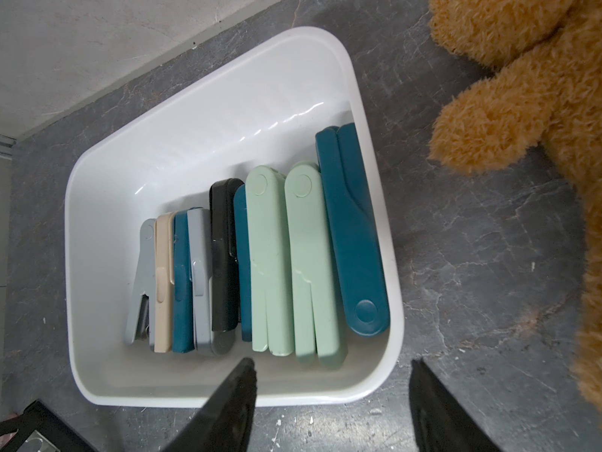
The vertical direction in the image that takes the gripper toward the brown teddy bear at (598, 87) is up.
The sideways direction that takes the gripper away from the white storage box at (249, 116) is right.
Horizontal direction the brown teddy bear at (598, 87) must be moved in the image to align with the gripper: left.
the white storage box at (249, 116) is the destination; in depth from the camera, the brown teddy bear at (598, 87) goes farther
